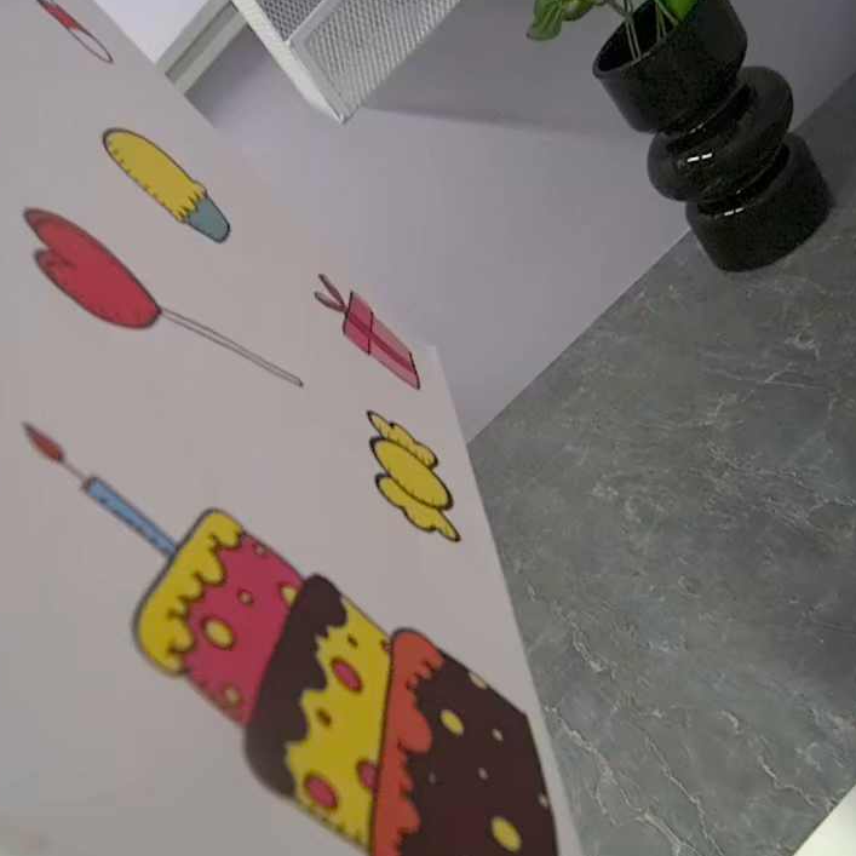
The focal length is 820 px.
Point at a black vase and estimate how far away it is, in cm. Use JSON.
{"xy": [731, 165], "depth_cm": 56.7}
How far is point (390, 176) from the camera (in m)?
0.69
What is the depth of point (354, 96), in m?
0.53
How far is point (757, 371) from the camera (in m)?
0.55
